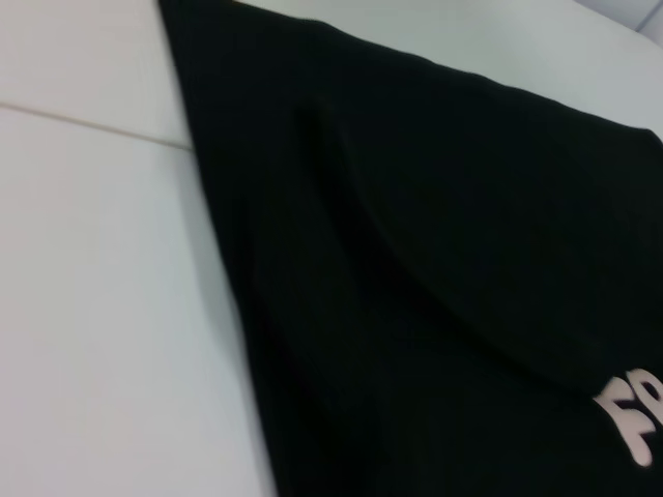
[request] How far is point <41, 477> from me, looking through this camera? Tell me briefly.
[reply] Seen from the camera, point <41, 477> lies at a depth of 17.7cm.
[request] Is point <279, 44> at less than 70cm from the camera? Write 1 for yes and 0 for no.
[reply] 1
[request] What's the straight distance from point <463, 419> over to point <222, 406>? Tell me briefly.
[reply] Point <463, 419> and point <222, 406> sit about 10.3cm from each other.
